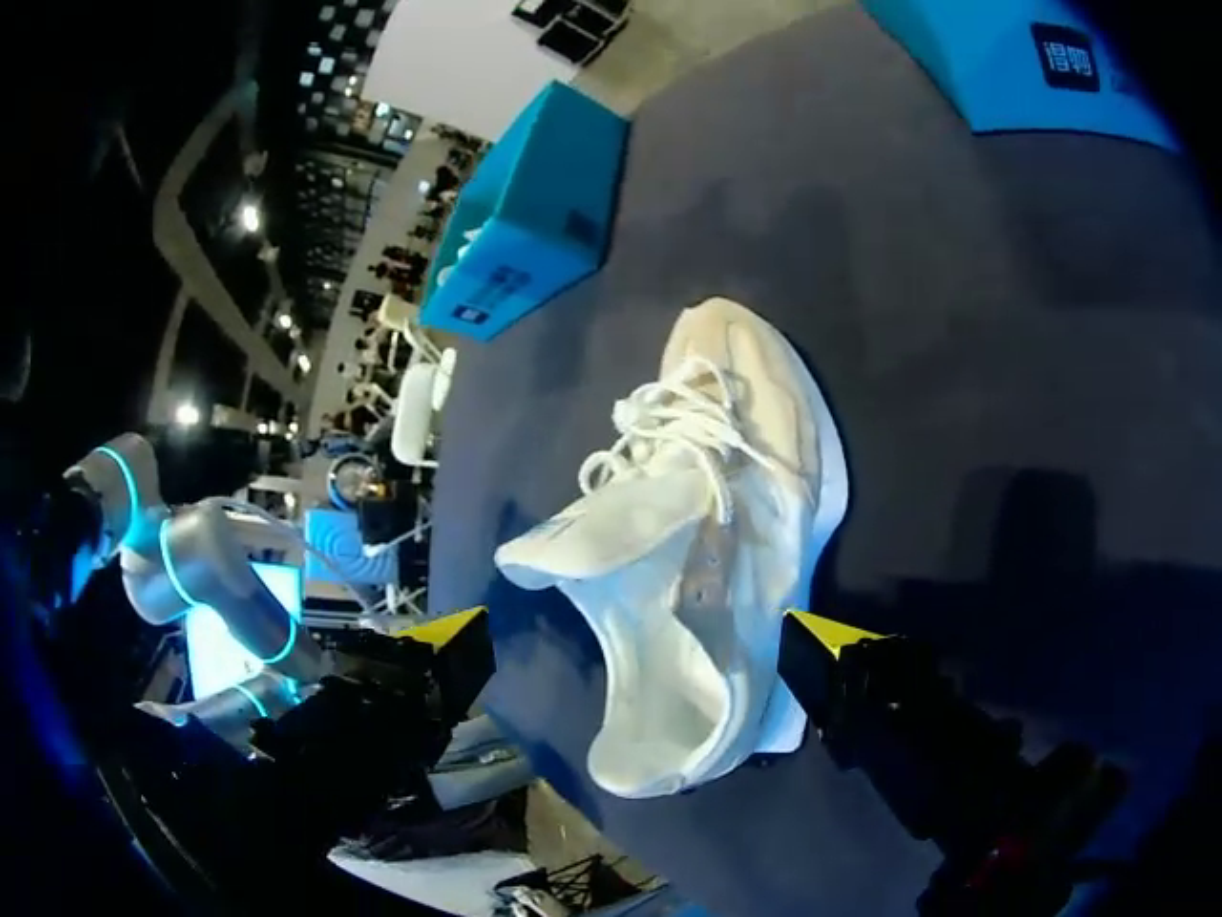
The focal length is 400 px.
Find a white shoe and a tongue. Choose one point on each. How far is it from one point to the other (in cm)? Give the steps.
White shoe: at (707, 516), depth: about 15.3 cm
Tongue: at (613, 526), depth: about 13.6 cm
Offset in the image plane: about 3.5 cm
Depth offset = 15.3 - 13.6 = 1.7 cm
Straight-line distance = sqrt(offset in the image plane^2 + depth offset^2) = sqrt(3.5^2 + 1.7^2) = 3.9 cm
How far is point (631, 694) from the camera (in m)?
0.194
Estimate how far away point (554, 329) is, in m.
0.486
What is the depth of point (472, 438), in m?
0.670
